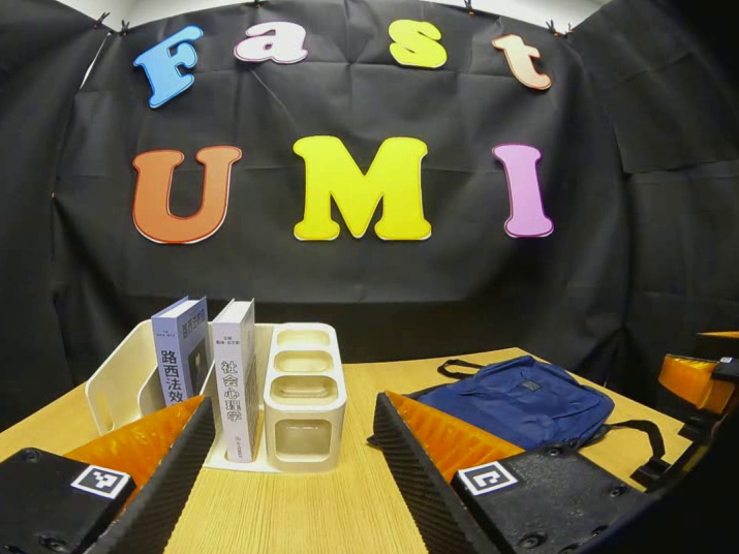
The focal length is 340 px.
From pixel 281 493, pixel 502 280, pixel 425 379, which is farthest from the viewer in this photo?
pixel 502 280

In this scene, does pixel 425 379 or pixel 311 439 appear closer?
pixel 311 439

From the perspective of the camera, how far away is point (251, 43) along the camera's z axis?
70.0cm

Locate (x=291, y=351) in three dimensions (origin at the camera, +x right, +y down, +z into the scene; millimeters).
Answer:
(-106, 122, 445)

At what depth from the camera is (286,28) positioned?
713mm

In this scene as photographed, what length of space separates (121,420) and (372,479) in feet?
1.216

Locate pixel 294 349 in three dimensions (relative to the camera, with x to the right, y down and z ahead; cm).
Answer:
(-10.4, 11.9, 44.8)

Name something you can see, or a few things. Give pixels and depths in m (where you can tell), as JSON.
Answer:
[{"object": "wooden table", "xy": [282, 526]}, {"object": "schoolbag", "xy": [519, 396], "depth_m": 0.429}, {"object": "white bookshelf", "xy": [304, 407], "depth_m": 0.339}]

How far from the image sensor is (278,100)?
2.378 ft

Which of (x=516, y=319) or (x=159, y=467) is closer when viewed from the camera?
(x=159, y=467)

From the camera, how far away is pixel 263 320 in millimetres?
749

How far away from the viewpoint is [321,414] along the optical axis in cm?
33.9

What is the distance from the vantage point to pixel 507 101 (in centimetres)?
77.6

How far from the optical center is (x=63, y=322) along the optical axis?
61.0cm

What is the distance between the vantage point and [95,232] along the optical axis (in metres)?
0.631

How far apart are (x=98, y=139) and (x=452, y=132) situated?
3.309ft

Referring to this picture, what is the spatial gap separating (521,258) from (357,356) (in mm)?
528

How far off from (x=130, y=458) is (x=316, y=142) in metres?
0.815
